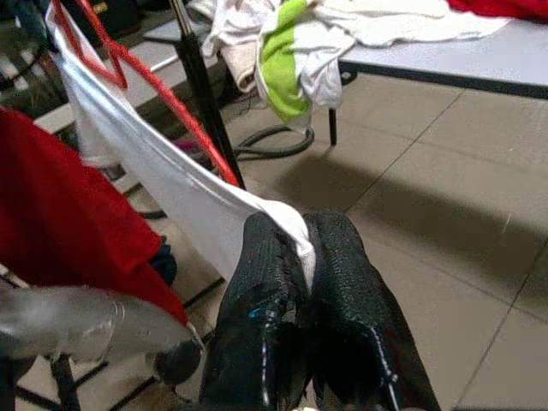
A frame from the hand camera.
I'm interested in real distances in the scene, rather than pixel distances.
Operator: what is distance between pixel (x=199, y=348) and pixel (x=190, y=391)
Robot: Close to 8.0 centimetres.
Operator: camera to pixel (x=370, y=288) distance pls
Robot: It's about 6.4 centimetres away.
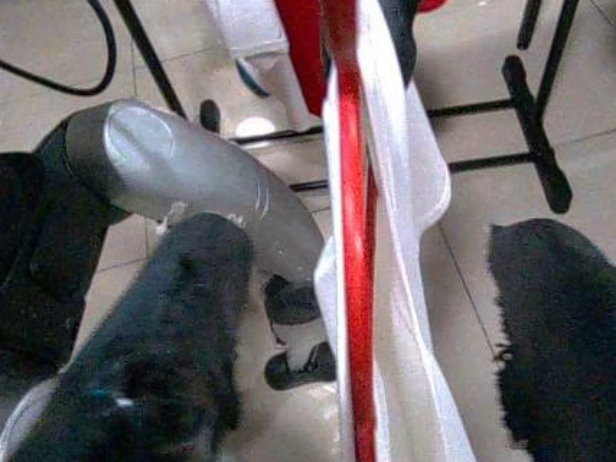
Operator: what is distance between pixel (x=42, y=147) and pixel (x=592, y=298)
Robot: Close to 45.1 centimetres.
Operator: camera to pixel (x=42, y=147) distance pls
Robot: It's about 44.8 centimetres away.
